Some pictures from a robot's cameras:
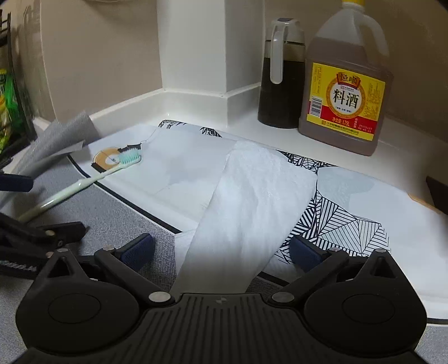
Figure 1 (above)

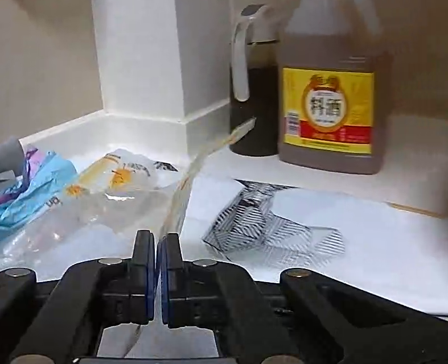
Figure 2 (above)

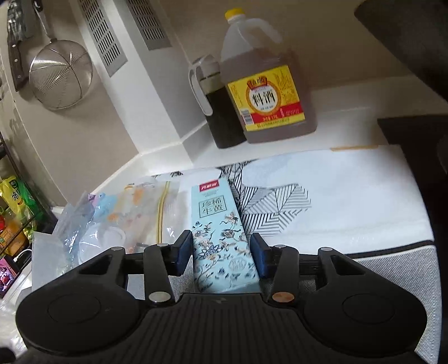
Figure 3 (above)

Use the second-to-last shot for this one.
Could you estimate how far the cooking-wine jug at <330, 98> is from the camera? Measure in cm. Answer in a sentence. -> From the lens, the cooking-wine jug at <330, 98> is about 48.1 centimetres away.
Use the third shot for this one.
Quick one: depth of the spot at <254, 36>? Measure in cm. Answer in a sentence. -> The spot at <254, 36> appears at a camera distance of 27.9 centimetres.
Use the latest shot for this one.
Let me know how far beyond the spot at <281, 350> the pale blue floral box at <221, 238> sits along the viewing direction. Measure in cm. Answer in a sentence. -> From the camera, the pale blue floral box at <221, 238> is more distant than the spot at <281, 350> by 9.8 centimetres.
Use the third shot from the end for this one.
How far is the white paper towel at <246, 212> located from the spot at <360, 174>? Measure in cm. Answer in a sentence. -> Taking depth into account, the white paper towel at <246, 212> and the spot at <360, 174> are 13.9 centimetres apart.
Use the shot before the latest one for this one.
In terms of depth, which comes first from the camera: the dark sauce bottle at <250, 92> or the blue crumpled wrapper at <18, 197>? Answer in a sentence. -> Of the dark sauce bottle at <250, 92> and the blue crumpled wrapper at <18, 197>, nearest the camera position is the blue crumpled wrapper.
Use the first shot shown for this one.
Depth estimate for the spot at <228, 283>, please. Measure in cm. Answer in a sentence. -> The depth at the spot at <228, 283> is 11.2 centimetres.
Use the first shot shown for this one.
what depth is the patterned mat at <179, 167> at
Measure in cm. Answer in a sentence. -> The patterned mat at <179, 167> lies at roughly 23.1 centimetres from the camera.
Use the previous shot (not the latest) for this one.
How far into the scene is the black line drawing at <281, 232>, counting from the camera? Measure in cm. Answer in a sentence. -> Along the camera's viewing axis, the black line drawing at <281, 232> is 35.9 centimetres out.
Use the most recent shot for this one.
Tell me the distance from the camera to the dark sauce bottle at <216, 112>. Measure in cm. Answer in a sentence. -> From where the picture was taken, the dark sauce bottle at <216, 112> is about 38.6 centimetres away.
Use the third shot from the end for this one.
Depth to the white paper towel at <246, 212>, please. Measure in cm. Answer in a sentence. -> As far as I can tell, the white paper towel at <246, 212> is 14.0 centimetres from the camera.
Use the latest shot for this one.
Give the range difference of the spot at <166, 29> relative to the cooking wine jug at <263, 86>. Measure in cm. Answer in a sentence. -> The extra depth of the spot at <166, 29> over the cooking wine jug at <263, 86> is 7.1 centimetres.
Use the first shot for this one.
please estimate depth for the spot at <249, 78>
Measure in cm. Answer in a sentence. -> The spot at <249, 78> is at a depth of 35.9 centimetres.
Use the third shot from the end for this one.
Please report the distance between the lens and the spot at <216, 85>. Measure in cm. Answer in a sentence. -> The camera's distance to the spot at <216, 85> comes out to 31.8 centimetres.
